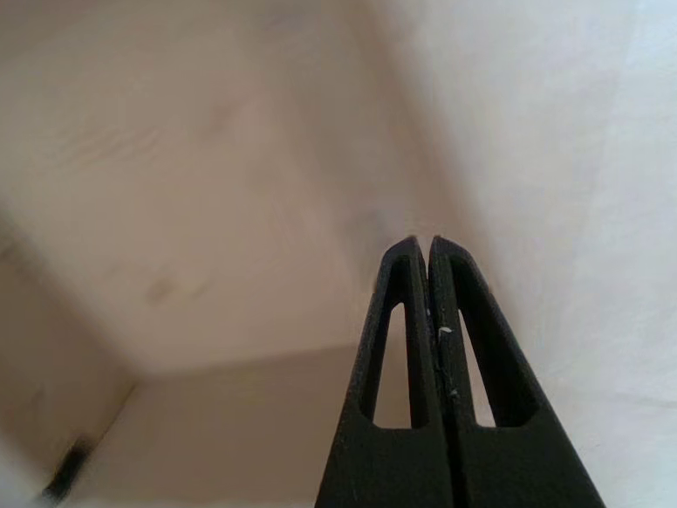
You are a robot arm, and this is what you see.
What distance is the surface at (14, 435) from the camera at? Tell me briefly.
Estimated at 373 millimeters.

Tell me the distance from the viewpoint to the surface at (632, 301). Tell me briefly.
About 315 millimeters from the camera.

How far apart are the surface at (221, 56) and the surface at (14, 435) in real space, point to point? Tell me briefly.
280 millimeters or so.

Determine whether the surface at (576, 63) or the surface at (295, 201) is closer to the camera. Tell me briefly.
Looks like the surface at (576, 63).

